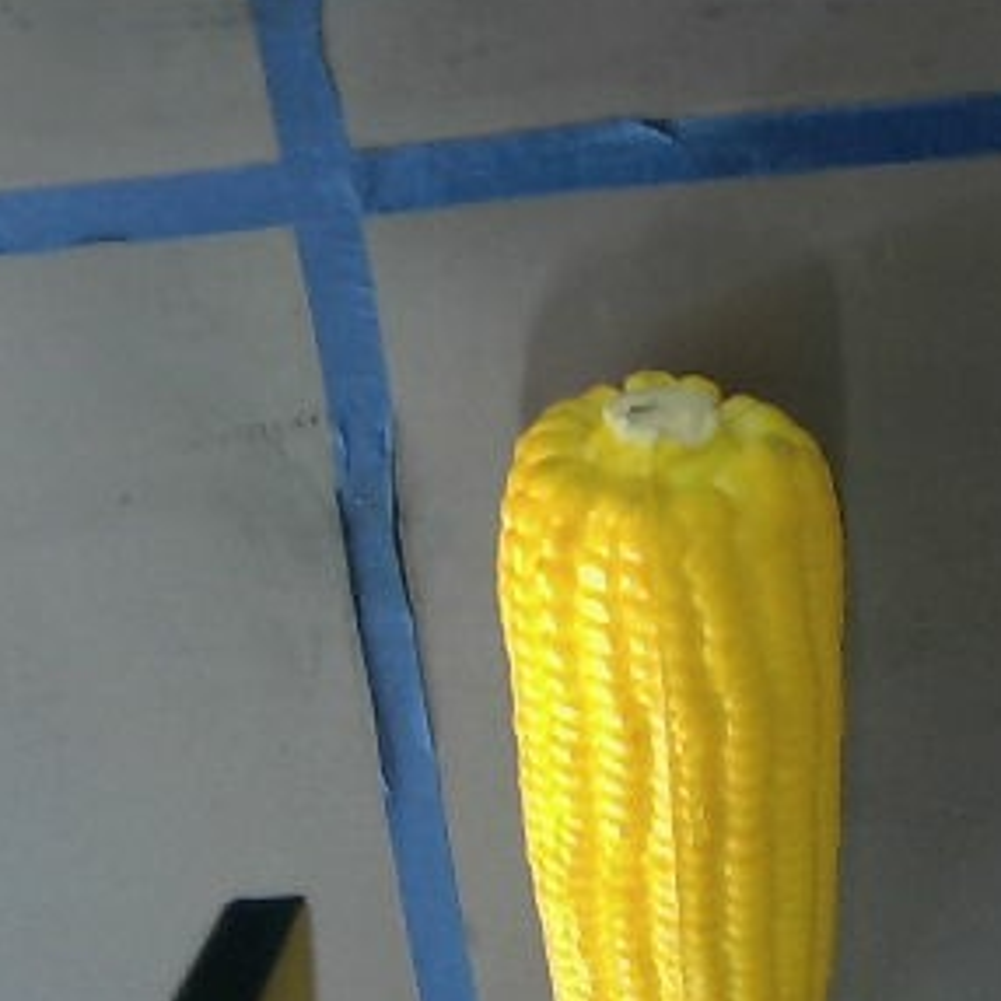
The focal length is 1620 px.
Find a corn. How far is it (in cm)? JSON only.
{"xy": [670, 568], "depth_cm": 21.8}
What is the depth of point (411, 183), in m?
0.240
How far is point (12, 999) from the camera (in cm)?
29.5
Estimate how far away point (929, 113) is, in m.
0.241
